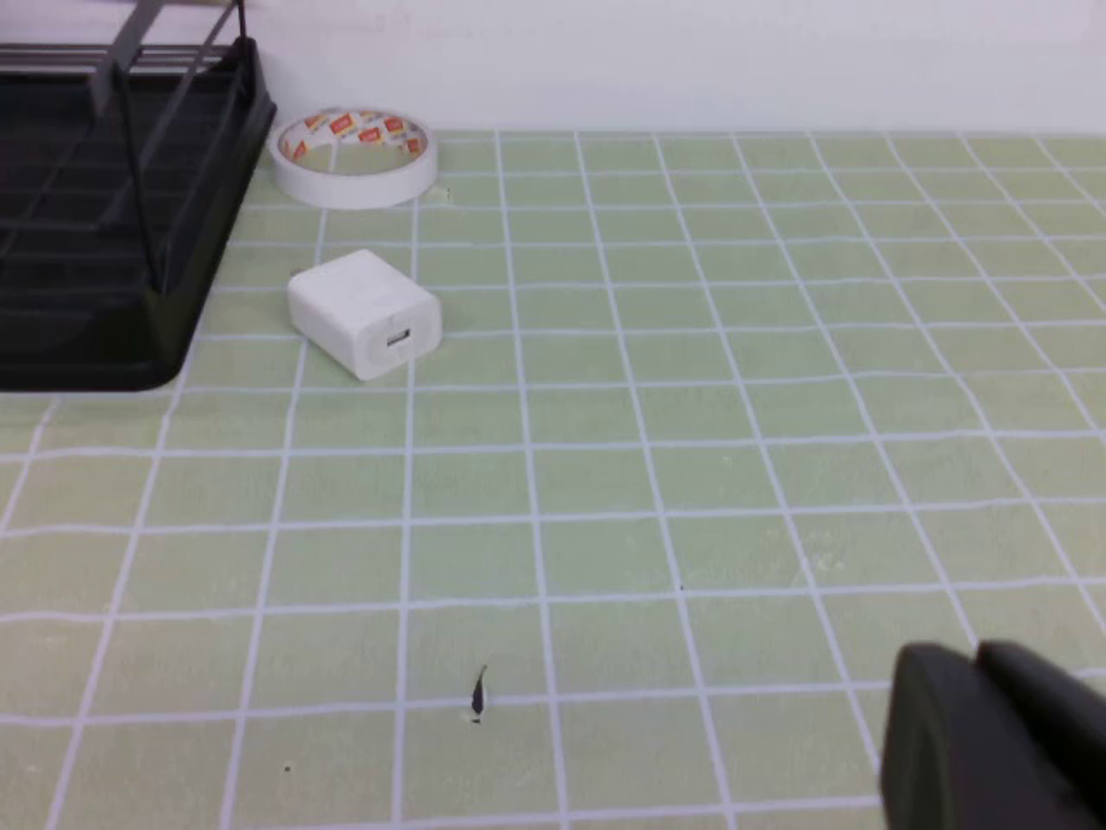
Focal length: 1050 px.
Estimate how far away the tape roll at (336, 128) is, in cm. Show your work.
Actual span: about 9.0 cm
Edges: (273, 159), (436, 159)
Apparent span = 436 - 273 = 163 px
Distance from the camera = focal length * actual span / apparent span = 1050 * 9.0 / 163 = 58.0 cm
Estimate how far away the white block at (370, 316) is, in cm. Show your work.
Actual span: about 6.3 cm
Edges: (311, 269), (419, 355)
Apparent span = sqrt((419 - 311)^2 + (355 - 269)^2) = 138 px
Distance from the camera = focal length * actual span / apparent span = 1050 * 6.3 / 138 = 47.9 cm
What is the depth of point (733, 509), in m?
0.414
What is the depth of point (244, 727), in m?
0.328
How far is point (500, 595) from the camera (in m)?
0.373
